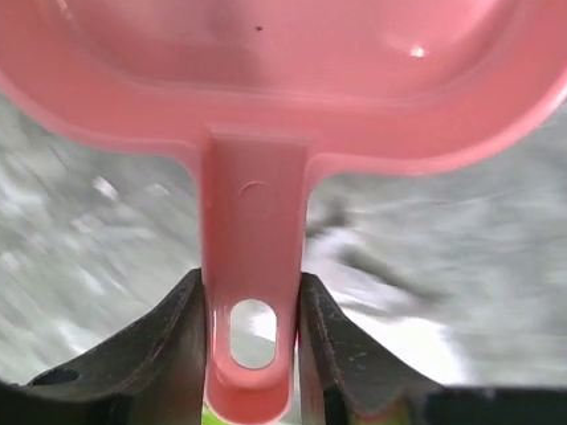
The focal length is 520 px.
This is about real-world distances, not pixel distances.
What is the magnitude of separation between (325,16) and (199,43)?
3.7 cm

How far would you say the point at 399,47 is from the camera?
0.147 metres

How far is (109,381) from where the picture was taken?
0.073 m

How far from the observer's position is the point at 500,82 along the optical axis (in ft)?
0.441

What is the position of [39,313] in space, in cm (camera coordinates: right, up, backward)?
(-10.4, -4.3, -21.7)

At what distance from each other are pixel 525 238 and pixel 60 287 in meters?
0.182

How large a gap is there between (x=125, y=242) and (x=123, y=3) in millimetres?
91

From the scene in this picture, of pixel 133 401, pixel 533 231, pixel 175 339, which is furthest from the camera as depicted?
pixel 533 231

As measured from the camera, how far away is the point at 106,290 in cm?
21.0

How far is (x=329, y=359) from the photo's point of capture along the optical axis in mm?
86

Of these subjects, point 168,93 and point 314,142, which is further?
point 168,93

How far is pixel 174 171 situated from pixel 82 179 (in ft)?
0.115

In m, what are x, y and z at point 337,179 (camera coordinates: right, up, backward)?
(0.019, 0.012, -0.184)

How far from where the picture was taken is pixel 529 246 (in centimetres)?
18.9

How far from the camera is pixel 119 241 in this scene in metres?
0.200

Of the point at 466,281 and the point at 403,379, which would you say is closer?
the point at 403,379

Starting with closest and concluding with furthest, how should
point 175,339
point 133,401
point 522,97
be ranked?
point 133,401
point 175,339
point 522,97

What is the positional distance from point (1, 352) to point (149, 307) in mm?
76

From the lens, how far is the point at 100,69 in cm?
14.7

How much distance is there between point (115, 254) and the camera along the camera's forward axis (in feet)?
0.665

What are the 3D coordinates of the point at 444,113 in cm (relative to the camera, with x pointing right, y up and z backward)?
(4.3, 2.6, -13.8)

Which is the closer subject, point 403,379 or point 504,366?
point 403,379

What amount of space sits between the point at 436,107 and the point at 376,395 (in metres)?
0.096
